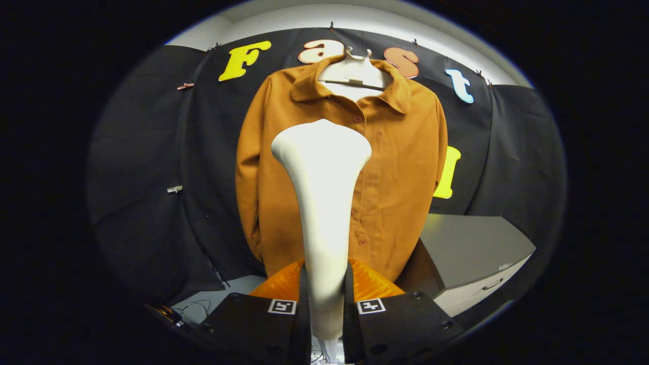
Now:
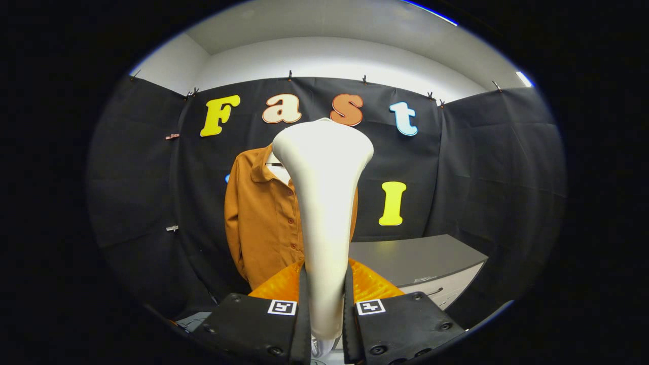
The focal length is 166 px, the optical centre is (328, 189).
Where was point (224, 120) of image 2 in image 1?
[250, 63]
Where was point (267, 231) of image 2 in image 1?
hidden
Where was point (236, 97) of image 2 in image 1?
[266, 42]
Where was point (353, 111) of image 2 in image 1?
[408, 65]
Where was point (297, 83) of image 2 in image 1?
[341, 33]
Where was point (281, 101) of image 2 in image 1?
[322, 45]
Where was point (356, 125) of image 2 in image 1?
[411, 79]
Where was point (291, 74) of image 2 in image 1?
[333, 25]
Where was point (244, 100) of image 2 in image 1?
[276, 45]
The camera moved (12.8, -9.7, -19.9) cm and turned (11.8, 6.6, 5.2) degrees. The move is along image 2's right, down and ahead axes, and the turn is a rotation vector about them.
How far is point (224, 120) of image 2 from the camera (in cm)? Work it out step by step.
Match in image 1: (250, 63)
Lens distortion: too large to triangulate
Depth ≈ 83.2 cm
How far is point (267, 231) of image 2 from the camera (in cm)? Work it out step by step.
Match in image 1: hidden, so can't triangulate
Depth ≈ 50.6 cm
